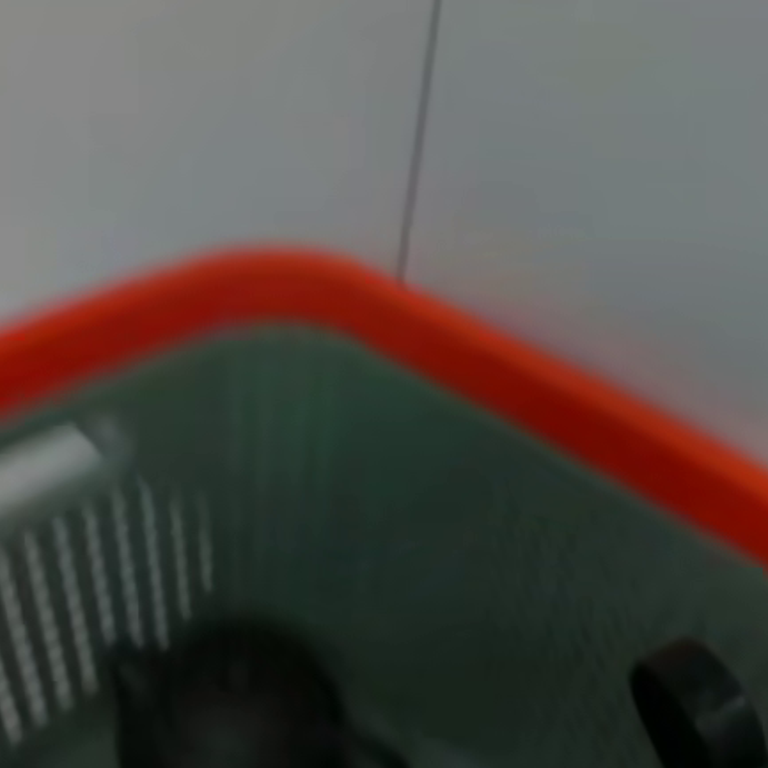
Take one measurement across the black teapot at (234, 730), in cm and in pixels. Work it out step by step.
True span: about 7.9 cm
Opposite edges: (120, 756), (343, 707)
Span in the image = sqrt((343 - 120)^2 + (756 - 707)^2) = 228 px
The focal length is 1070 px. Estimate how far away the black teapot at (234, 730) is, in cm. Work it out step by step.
Depth = focal length * true span / span in the image = 1070 * 7.9 / 228 = 37.1 cm
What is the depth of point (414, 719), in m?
0.426
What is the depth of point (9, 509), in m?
0.327
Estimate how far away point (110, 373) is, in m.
0.315
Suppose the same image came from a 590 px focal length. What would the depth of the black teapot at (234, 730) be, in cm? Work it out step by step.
Depth = focal length * true span / span in the image = 590 * 7.9 / 228 = 20.4 cm
